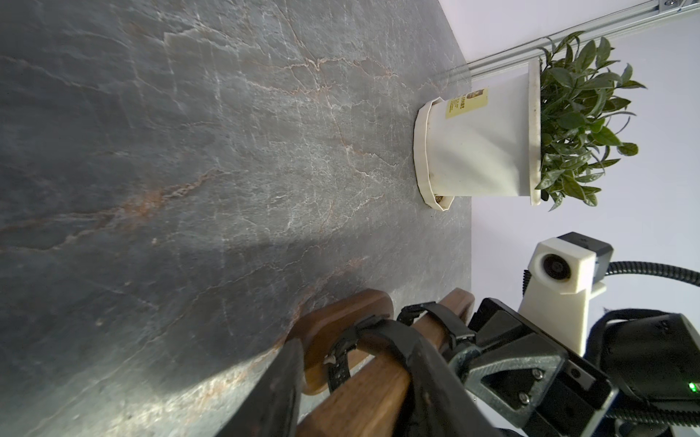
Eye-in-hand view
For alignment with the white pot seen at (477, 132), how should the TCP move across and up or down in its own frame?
Right 15.1 centimeters / up 3.8 centimeters
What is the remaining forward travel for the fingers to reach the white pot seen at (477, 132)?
24.5 centimeters
